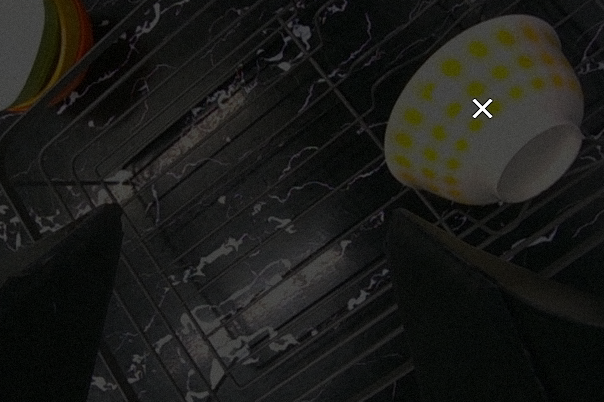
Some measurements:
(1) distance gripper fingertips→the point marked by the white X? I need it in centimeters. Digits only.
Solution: 15.7
